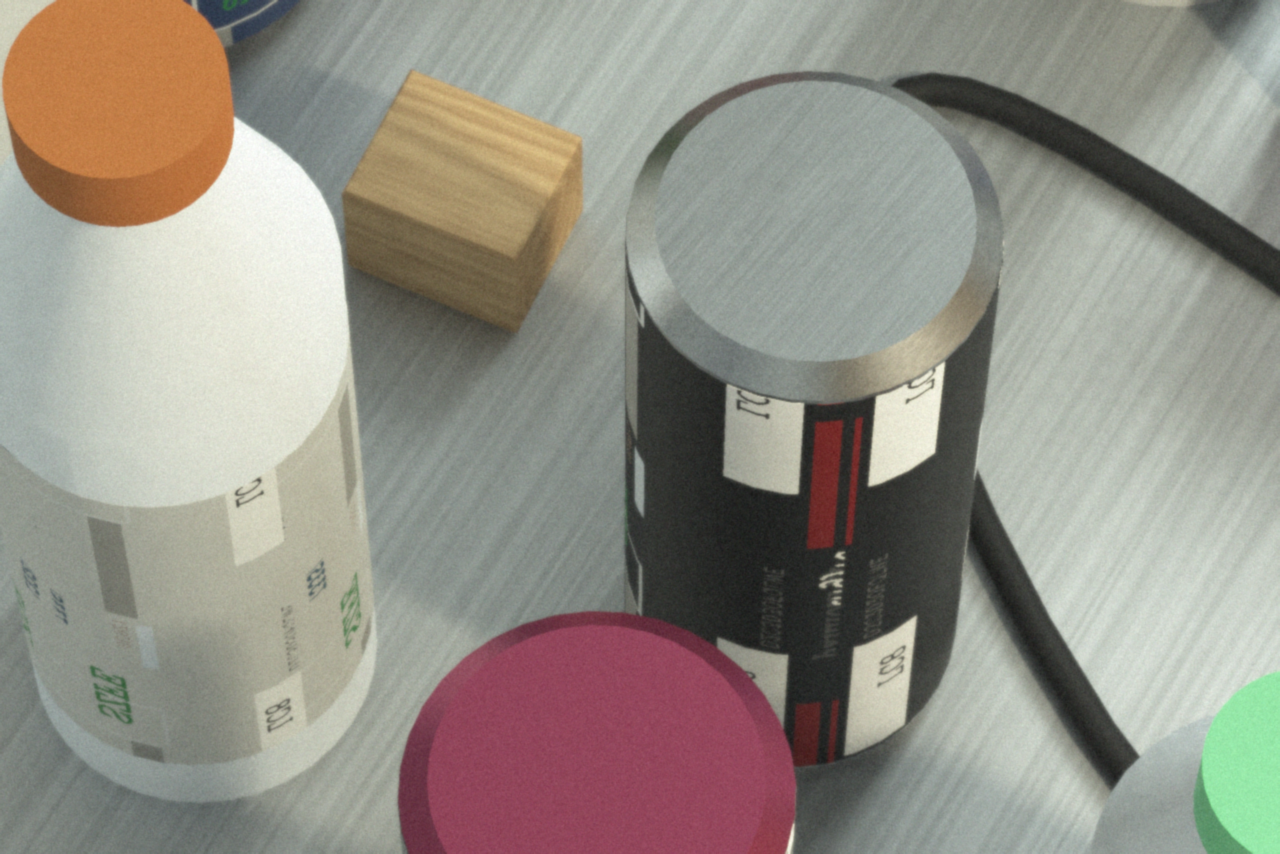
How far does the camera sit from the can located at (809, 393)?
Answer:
29.9in
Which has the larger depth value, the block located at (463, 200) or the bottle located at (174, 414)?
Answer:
The block
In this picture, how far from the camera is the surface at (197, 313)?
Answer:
29.5in
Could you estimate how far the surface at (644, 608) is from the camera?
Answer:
33.5in
